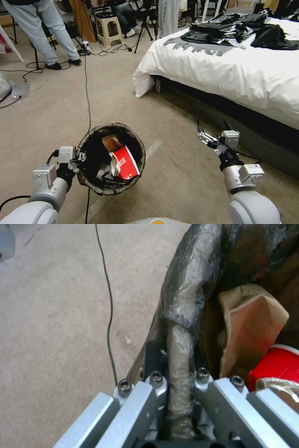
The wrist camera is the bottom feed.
1. Give me the range from the camera to the spot at 145,232. [m] Leave out the unit.
1.04
2. The spot at 89,390 — depth in m? Leave out the unit.
0.54
3. How far does the camera sit from the brown paper bag located at 250,327 in m? Leave out the unit.
0.17
4. distance from camera to the spot at 20,432 in m? Leave out the unit.
0.49
